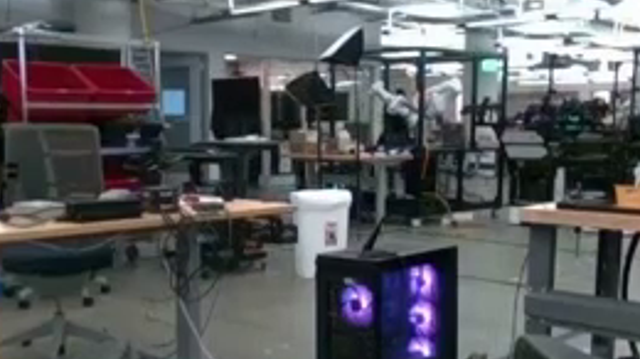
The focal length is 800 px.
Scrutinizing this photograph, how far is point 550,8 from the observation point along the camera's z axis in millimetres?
5252

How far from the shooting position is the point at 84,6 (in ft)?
16.268

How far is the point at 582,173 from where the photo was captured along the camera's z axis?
86.88 inches

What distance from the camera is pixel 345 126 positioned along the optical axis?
16.021ft

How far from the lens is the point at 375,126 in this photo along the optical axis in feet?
16.275

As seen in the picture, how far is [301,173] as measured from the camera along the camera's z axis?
4846 mm

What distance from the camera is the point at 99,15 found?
499.0 centimetres

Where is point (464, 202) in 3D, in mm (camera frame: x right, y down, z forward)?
(849, 148, 4905)

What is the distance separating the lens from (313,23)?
528.9 cm

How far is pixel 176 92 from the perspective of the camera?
4.814 m

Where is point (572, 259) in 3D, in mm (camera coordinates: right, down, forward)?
(823, 268, 2710)

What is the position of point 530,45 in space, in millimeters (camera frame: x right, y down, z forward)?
(1308, -837, 5250)

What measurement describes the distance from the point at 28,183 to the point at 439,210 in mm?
2875
